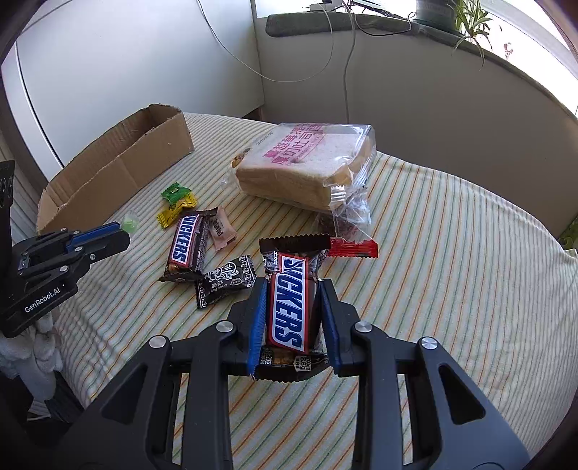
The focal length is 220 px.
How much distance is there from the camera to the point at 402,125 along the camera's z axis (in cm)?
47.6

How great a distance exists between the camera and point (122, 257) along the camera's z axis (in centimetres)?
17.4

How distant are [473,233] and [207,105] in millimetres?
611

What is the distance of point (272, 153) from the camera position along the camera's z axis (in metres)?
0.177

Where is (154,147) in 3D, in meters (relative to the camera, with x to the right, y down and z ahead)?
(-0.168, -0.101, 0.223)

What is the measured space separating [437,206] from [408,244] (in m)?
0.063

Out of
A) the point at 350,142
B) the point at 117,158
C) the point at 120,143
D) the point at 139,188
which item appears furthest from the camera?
the point at 120,143

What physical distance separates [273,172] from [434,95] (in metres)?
0.491

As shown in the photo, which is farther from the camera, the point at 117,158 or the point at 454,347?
the point at 117,158

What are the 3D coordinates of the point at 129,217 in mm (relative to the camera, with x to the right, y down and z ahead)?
(-137, -10, 153)

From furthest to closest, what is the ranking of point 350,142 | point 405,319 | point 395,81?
point 395,81 → point 350,142 → point 405,319

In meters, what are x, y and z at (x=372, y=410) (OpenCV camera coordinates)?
(0.021, 0.047, 0.040)

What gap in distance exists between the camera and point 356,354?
0.221 ft

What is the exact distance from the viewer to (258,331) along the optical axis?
8.3 centimetres

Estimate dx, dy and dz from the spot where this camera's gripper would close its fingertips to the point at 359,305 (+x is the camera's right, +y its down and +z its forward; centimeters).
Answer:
(4.6, 1.6, 1.3)

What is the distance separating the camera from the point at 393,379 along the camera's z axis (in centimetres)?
5.0

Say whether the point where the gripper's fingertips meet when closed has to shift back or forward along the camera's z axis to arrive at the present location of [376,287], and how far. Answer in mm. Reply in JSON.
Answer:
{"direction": "forward", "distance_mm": 19}

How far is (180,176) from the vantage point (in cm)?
24.6

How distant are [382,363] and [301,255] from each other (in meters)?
0.075

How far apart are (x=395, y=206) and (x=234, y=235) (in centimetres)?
14.6

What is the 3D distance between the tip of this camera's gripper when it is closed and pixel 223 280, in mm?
53

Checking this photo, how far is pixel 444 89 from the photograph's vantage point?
1.126 feet

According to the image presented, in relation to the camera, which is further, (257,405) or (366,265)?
(366,265)

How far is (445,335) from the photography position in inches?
4.56

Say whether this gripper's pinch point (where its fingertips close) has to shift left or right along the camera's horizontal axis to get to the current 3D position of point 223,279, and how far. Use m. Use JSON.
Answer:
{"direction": "left", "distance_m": 0.049}

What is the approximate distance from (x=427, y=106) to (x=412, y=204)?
40.6cm

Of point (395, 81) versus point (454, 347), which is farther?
point (395, 81)
